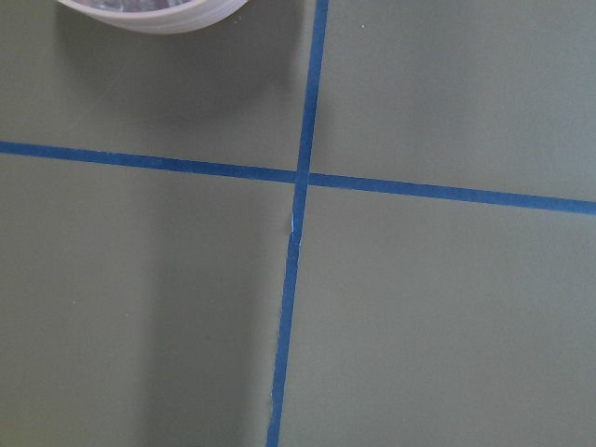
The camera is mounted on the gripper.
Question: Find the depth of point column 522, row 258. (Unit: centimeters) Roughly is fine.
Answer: 34 centimeters

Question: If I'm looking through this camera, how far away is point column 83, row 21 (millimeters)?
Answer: 354 millimeters

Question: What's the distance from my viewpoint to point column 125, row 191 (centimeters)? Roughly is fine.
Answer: 36 centimeters

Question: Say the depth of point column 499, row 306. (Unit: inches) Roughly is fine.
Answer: 14 inches

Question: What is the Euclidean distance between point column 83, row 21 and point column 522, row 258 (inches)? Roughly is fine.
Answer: 16 inches

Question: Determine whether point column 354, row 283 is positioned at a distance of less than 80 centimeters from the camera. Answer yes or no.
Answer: yes

